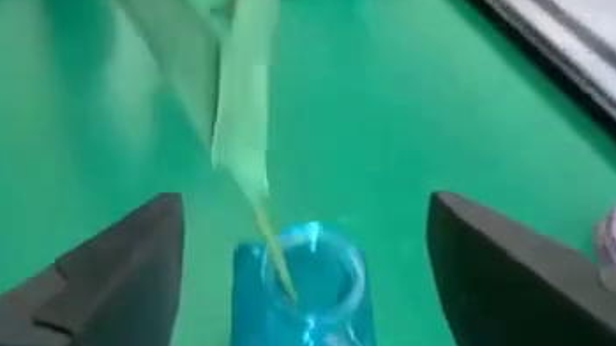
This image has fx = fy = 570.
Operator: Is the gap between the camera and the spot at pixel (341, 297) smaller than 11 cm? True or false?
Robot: false
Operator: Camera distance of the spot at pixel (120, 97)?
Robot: 46.5 cm
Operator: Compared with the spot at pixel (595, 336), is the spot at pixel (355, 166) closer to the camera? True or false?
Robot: false
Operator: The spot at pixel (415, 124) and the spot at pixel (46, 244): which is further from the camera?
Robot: the spot at pixel (415, 124)
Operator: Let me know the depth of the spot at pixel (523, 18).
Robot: 56.2 cm
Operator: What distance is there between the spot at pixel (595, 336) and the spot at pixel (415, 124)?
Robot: 42.4 cm
